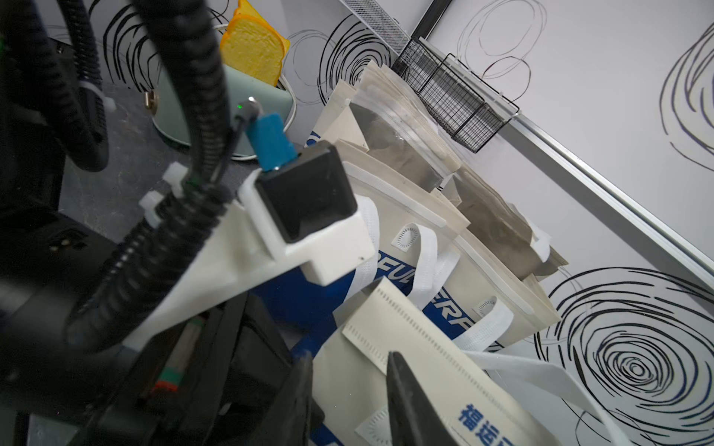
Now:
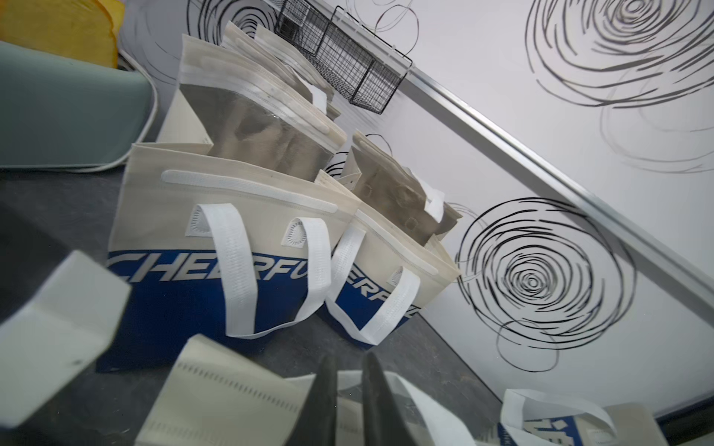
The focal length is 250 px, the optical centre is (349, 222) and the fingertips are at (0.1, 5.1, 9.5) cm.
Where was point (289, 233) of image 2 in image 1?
[400, 236]
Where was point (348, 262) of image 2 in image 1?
[442, 278]
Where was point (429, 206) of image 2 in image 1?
[535, 244]
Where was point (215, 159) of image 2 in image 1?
[374, 160]
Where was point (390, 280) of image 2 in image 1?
[477, 308]
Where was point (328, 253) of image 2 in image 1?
[434, 261]
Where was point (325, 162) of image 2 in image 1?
[433, 184]
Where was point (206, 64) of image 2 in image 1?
[369, 90]
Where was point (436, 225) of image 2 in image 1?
[531, 267]
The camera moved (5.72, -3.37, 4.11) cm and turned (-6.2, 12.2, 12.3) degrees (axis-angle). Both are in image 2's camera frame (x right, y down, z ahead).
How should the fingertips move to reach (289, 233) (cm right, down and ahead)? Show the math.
Same point in image 1: (400, 236)
Lens distortion: small
With the camera's turn undone = (400, 236) rotated by (6.2, -12.2, -12.3) degrees = (345, 204)
Disparity in x = 345 - 289 = 56 px
Pixels from centre = 345 - 349 = -4 px
Depth = (focal length · move right - pixels from centre · move ahead) / disparity = (250 · 5.72 - (-4) · 4.11) / 56 = (1430 - (-16.44)) / 56 = 1446.44 / 56 = 25.8 cm
Right of the camera = (x - centre x) · depth / focal length = (289 - 349) · 25.8 / 250 = -6.2 cm
Down from the camera = (y - centre y) · depth / focal length = (233 - 222) · 25.8 / 250 = 1.1 cm
From the fingertips = (right, down, depth) - fingertips = (-6.2, 1.1, 25.8) - (0.1, 5.1, 9.5) = (-6.3, -4.0, 16.3) cm
If I closed now, would that point be between the fingertips? no
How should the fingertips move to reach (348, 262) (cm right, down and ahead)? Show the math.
Same point in image 1: (442, 278)
Lens distortion: small
With the camera's turn undone = (442, 278) rotated by (6.2, -12.2, -12.3) degrees = (391, 234)
Disparity in x = 391 - 348 = 43 px
Pixels from centre = 391 - 349 = 42 px
Depth = (focal length · move right - pixels from centre · move ahead) / disparity = (250 · 5.72 - 42 · 4.11) / 43 = (1430 - 172.62) / 43 = 1257.38 / 43 = 29.2 cm
Right of the camera ≈ -0.1 cm
Down from the camera ≈ 4.5 cm
From the fingertips = (right, down, depth) - fingertips = (-0.1, 4.5, 29.2) - (0.1, 5.1, 9.5) = (-0.2, -0.6, 19.7) cm
If I closed now, would that point be between the fingertips? no
